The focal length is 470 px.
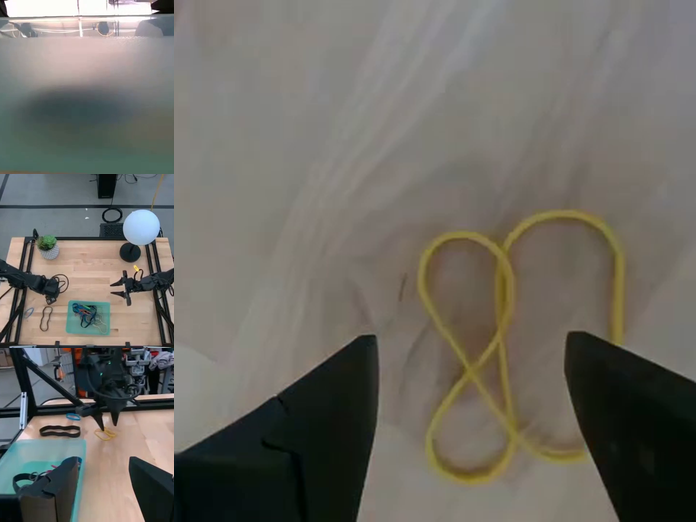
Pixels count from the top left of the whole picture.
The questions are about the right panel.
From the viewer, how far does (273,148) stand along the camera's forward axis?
0.400ft

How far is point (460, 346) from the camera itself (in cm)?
13.0

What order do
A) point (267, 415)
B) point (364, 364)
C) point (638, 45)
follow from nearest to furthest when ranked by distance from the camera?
point (267, 415)
point (364, 364)
point (638, 45)

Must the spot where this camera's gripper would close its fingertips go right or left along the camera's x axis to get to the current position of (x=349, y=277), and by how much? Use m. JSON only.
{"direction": "left", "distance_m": 0.031}

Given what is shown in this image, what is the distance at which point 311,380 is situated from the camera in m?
0.079

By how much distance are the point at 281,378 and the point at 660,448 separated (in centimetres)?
10.1

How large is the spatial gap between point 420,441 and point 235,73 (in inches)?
4.43

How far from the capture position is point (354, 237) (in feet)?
0.413

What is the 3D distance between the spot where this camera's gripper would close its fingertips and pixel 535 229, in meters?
0.037

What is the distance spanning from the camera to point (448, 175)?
0.400 feet

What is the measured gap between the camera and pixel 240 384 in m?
0.135

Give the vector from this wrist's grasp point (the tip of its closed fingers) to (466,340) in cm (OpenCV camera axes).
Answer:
(0.1, 0.2, 2.0)

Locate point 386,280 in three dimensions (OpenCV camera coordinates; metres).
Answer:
(-0.013, 0.005, 0.128)

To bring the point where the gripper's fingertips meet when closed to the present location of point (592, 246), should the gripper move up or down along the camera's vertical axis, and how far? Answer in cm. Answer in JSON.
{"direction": "up", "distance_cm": 2.4}

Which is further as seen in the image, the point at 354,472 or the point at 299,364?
the point at 299,364

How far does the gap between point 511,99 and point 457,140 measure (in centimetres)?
1.7

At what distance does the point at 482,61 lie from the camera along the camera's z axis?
0.382ft

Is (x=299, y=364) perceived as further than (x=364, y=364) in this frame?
Yes

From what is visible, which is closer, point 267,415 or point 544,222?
point 267,415

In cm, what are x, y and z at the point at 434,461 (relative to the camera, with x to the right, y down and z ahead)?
(0.0, 5.8, 13.6)

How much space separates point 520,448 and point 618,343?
0.042 meters

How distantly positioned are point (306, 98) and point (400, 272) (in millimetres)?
51

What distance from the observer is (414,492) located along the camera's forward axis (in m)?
0.140

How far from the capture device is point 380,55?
11.7cm

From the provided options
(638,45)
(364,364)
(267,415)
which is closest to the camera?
(267,415)

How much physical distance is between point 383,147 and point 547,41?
48 mm

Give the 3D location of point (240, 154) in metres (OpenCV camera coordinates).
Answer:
(-0.051, -0.028, 0.123)
